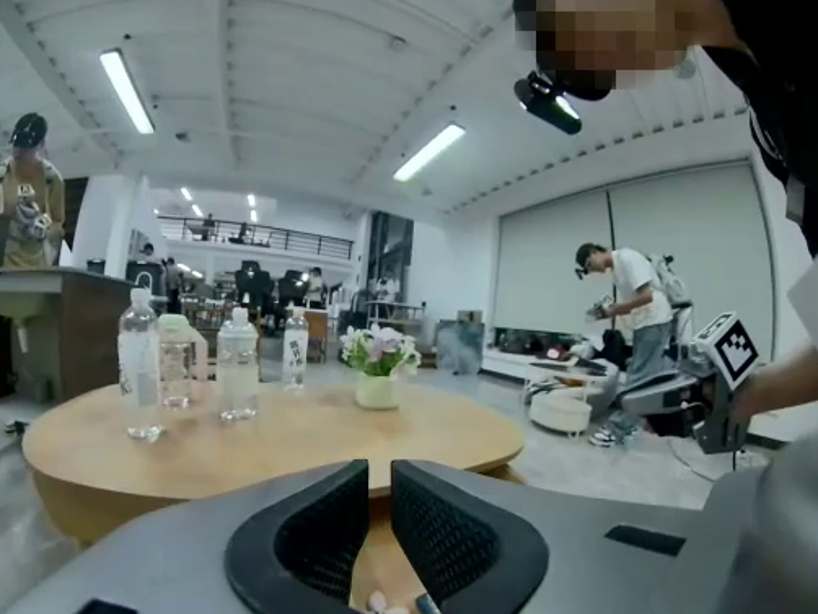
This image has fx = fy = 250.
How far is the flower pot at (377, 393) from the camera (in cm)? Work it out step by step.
Real size: about 9.3 cm
Edge pixels: (356, 390), (396, 390)
Size in the image = 396 - 356 = 40 px
Depth = focal length * real size / size in the image = 250 * 9.3 / 40 = 58.1 cm
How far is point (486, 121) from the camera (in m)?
1.960
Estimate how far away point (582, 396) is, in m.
1.655
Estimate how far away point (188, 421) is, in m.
0.361
